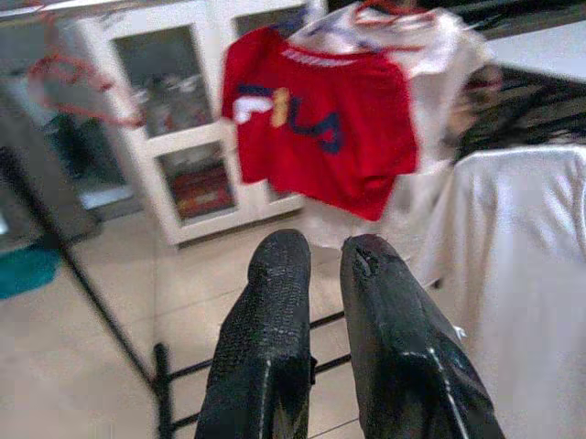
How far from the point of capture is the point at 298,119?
723mm

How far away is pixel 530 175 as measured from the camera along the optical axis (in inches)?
15.41

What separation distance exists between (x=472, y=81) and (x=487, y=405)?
71.9 centimetres

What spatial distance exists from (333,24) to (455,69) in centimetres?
22.5

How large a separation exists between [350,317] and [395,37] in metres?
0.68

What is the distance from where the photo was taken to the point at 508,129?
2.807ft

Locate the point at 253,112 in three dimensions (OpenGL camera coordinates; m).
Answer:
(-0.085, 0.214, -0.736)

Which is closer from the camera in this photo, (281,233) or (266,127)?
(281,233)

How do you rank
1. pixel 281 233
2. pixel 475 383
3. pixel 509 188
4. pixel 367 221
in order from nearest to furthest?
pixel 475 383, pixel 281 233, pixel 509 188, pixel 367 221

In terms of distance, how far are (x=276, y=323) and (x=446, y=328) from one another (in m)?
0.03

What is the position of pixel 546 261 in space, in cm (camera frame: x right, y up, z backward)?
(25.8, -4.2, -38.5)

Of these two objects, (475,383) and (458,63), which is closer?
(475,383)

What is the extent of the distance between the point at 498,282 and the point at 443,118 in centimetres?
39.2

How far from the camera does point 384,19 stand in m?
0.64

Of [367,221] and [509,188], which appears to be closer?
[509,188]

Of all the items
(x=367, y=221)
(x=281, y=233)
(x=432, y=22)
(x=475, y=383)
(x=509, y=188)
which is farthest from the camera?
(x=367, y=221)

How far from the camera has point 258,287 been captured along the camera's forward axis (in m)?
0.07

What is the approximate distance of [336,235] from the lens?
38.87 inches

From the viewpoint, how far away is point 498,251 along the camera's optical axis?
415 millimetres

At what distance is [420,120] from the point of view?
701 millimetres

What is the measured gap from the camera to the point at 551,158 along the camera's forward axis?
37.8 cm

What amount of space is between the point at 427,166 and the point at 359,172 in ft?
0.47

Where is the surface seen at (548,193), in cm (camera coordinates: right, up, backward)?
(25.7, 2.8, -37.9)
